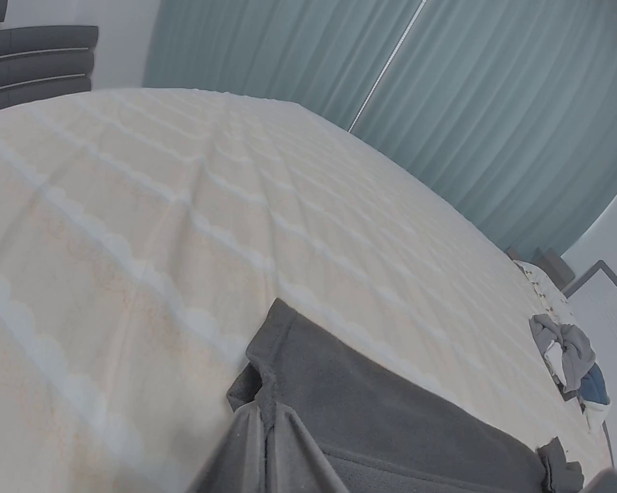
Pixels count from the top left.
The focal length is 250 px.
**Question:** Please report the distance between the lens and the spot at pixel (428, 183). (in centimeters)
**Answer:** 148 cm.

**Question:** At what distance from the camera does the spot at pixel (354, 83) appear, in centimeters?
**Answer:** 133 cm.

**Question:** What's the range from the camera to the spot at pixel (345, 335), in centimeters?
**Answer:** 18 cm.

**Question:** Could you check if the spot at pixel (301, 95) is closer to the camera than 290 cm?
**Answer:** Yes.

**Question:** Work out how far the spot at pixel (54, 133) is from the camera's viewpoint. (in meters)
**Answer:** 0.19 m.

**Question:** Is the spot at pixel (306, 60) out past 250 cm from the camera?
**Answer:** No.

